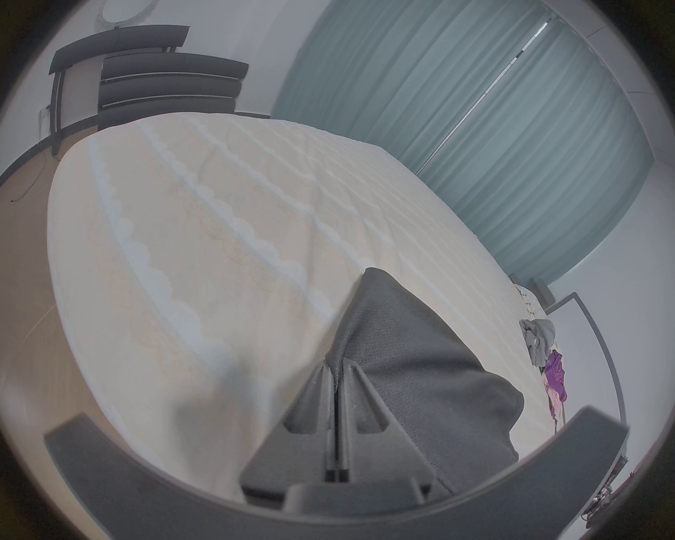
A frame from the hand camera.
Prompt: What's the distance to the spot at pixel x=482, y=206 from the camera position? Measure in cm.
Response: It's about 118.7 cm away.

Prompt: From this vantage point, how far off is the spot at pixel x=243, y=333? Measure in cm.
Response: Maybe 9.5 cm.

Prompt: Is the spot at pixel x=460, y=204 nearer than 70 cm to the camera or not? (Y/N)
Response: N

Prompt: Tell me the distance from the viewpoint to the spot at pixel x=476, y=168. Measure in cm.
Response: Depth: 107.5 cm.

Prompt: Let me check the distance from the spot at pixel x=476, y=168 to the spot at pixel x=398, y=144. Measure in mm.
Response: Roughly 646 mm in a straight line.

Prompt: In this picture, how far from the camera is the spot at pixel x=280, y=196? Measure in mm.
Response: The spot at pixel x=280, y=196 sits about 185 mm away.

